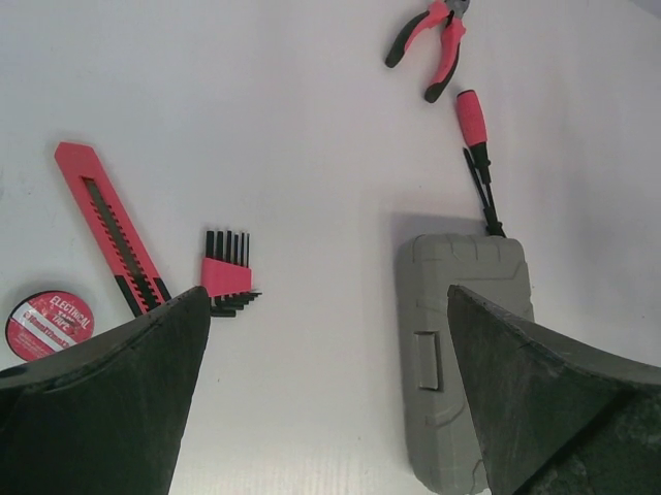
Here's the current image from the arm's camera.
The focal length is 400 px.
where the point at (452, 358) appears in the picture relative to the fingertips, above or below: below
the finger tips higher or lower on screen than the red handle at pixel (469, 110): lower
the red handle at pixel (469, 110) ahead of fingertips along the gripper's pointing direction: 28.4 centimeters
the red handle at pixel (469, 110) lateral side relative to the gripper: right
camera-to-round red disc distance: 23.2 centimeters
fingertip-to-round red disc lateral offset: 16.1 centimeters to the left
